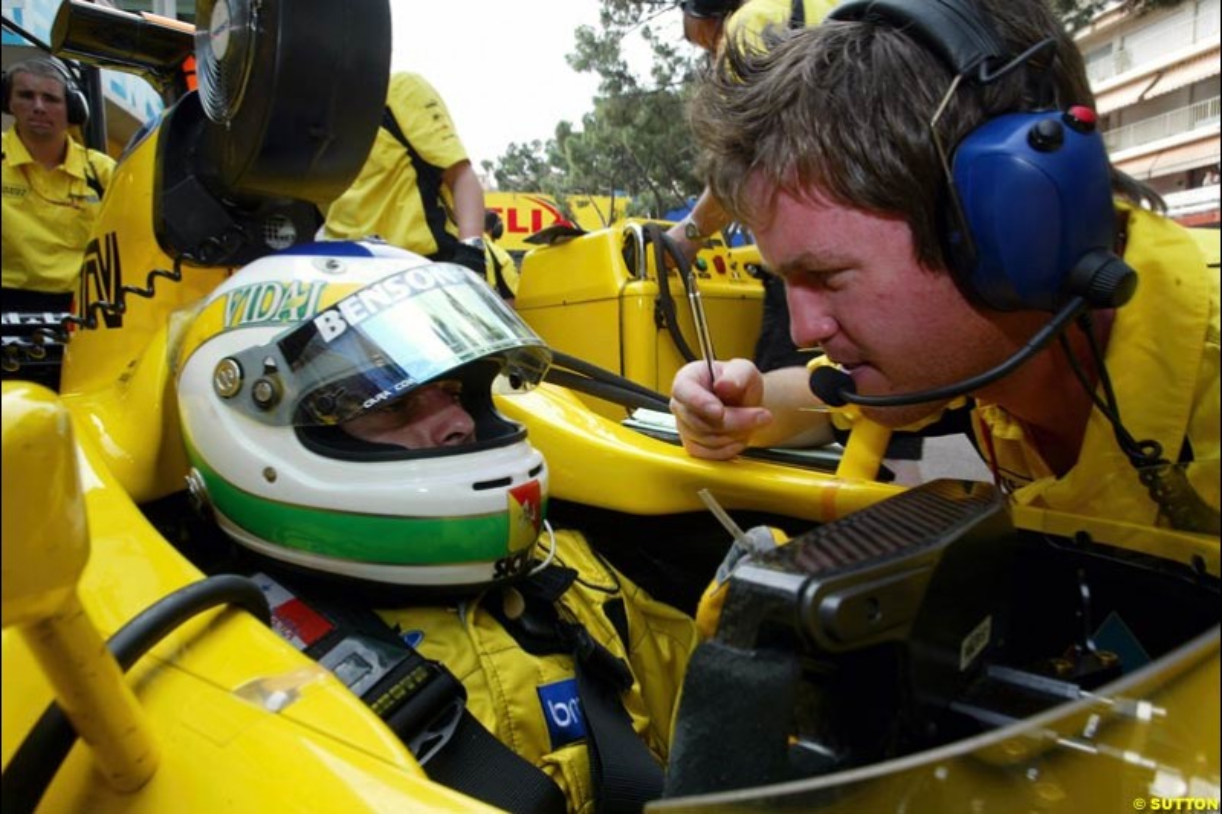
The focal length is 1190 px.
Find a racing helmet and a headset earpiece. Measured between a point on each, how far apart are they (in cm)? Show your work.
Racing helmet: at (345, 371), depth ≈ 82.2 cm
Headset earpiece: at (1039, 213), depth ≈ 55.4 cm
Offset across the image ≈ 39.0 cm
Depth offset = 82.2 - 55.4 = 26.8 cm
Straight-line distance = √(offset across the image² + depth offset²) = √(39.0² + 26.8²) = 47.3 cm
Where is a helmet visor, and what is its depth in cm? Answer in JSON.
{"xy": [387, 348], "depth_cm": 82.7}
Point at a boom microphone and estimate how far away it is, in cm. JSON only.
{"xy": [846, 388], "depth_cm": 73.2}
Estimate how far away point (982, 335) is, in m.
0.659
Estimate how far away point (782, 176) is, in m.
0.678
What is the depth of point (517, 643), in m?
0.874
